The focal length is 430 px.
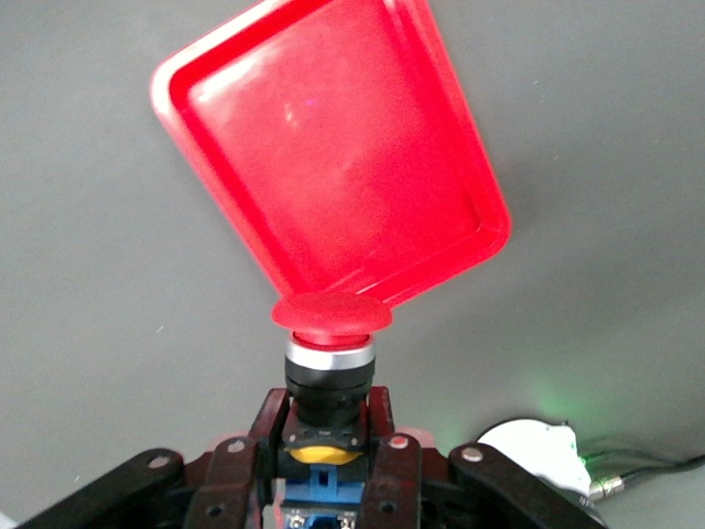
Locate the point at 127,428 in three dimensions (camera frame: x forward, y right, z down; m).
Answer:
(0.559, -0.302, 0.210)

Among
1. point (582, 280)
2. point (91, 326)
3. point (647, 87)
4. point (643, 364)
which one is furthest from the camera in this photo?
point (643, 364)

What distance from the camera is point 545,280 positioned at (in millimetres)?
533

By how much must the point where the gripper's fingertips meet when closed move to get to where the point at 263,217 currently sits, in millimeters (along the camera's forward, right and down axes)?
(307, -91, -119)

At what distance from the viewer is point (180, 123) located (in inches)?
16.05

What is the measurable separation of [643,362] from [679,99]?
346 mm

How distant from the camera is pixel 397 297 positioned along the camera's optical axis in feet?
1.62

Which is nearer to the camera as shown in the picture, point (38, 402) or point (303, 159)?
point (303, 159)

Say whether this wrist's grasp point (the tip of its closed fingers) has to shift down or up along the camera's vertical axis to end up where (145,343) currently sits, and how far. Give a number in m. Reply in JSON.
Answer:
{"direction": "down", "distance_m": 0.028}

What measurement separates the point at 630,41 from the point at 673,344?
0.40m

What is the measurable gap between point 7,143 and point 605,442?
0.85 meters

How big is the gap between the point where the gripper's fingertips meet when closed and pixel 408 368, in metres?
0.41

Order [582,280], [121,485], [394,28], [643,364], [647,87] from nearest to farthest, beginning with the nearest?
[121,485], [394,28], [647,87], [582,280], [643,364]

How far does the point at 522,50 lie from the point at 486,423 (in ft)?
1.57

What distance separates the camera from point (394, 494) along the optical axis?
0.294 ft

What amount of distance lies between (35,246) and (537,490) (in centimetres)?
53.9

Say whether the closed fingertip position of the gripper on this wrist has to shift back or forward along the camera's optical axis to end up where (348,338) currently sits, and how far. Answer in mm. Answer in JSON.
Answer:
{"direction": "back", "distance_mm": 35}

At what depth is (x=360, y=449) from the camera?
0.389 feet

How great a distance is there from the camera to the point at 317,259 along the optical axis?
1.628 ft

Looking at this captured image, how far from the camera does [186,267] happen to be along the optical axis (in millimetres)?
485

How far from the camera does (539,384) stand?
1.942ft

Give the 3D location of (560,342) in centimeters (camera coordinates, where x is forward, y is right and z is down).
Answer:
(56.9, 27.4, 9.8)

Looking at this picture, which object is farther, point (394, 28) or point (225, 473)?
point (394, 28)

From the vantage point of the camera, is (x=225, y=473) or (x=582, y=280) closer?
(x=225, y=473)

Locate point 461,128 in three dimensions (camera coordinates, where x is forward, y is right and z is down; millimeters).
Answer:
(430, 106, -142)

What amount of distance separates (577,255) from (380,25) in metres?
0.35

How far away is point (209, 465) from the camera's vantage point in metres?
0.11
